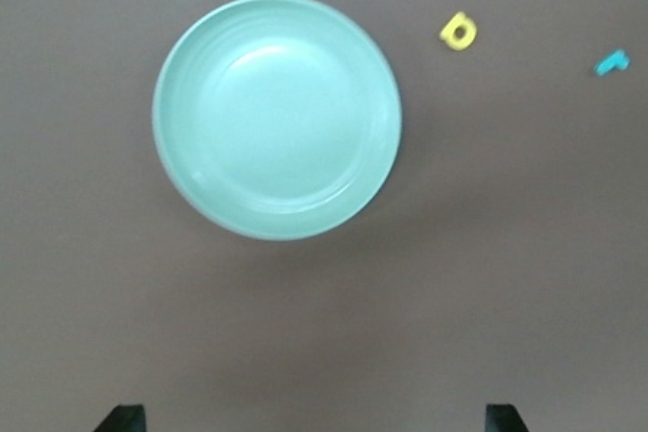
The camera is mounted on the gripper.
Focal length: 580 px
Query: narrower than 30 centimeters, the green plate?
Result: yes
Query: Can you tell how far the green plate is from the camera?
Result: 47.6 centimeters
